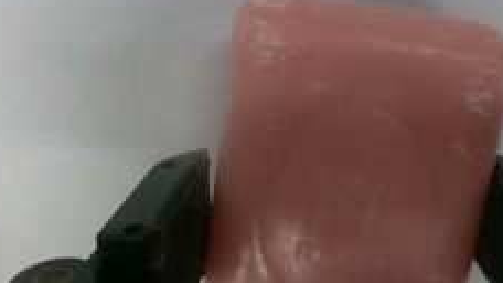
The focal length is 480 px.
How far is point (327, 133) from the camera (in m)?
0.077
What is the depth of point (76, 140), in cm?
11.7
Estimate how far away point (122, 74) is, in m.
0.114
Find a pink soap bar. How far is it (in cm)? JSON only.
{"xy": [369, 98], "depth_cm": 7.6}
